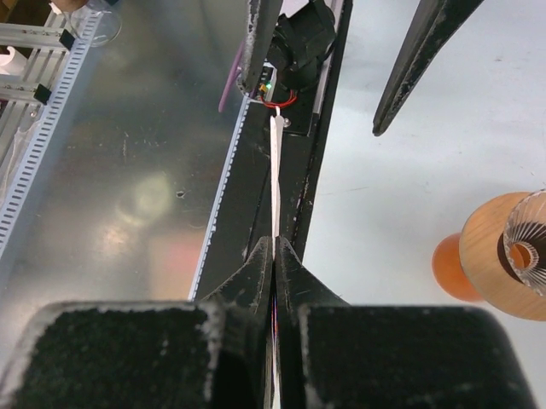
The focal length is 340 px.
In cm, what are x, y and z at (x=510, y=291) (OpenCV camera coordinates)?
(21.1, 7.7, 29.7)

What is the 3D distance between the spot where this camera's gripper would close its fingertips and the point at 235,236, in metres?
0.35

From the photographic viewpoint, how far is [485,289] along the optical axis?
0.30 meters

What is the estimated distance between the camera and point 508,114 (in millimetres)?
489

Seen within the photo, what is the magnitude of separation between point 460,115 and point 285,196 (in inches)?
11.46

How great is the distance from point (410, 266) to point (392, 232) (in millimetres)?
52

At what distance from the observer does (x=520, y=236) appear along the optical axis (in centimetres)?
31.4

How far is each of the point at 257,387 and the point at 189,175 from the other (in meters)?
0.50

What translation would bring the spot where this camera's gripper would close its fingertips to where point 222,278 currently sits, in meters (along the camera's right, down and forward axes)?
(-0.077, 0.086, 0.329)

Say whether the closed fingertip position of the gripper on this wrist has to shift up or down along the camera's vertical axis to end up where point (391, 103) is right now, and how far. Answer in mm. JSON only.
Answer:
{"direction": "up", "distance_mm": 61}

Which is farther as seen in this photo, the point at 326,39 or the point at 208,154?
the point at 208,154

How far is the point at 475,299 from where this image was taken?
0.42m

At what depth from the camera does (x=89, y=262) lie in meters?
0.52

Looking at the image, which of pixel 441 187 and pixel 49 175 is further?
pixel 49 175

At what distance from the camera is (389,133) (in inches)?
19.98

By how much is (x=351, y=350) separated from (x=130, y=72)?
69.2 centimetres

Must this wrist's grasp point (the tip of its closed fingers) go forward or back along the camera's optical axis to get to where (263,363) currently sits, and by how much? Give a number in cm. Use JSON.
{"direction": "back", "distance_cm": 9.1}

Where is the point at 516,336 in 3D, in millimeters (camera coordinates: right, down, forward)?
(298, 161, 409)

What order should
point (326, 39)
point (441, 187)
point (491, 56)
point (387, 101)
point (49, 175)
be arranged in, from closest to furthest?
point (387, 101) < point (326, 39) < point (441, 187) < point (491, 56) < point (49, 175)

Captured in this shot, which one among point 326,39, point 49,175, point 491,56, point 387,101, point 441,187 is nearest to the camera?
point 387,101

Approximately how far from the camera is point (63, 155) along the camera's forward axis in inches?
22.84

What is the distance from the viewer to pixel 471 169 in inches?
18.67

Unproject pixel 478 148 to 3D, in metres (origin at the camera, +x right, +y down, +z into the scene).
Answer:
(0.293, -0.084, 0.481)

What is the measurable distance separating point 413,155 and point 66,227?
1.834 ft

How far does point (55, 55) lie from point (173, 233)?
1.532 ft

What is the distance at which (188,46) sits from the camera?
607 millimetres

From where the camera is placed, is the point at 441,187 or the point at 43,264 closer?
the point at 441,187
